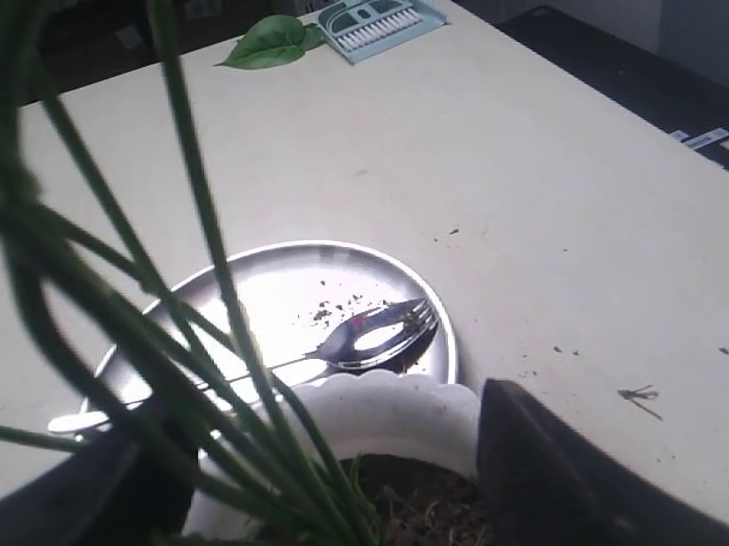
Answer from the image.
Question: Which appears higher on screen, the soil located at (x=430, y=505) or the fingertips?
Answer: the fingertips

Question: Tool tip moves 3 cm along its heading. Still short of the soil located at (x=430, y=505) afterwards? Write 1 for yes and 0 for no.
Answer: 1

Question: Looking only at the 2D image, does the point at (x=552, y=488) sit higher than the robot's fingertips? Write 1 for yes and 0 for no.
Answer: 0

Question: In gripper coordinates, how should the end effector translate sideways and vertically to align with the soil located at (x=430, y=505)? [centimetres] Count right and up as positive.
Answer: [+2.9, -6.9]

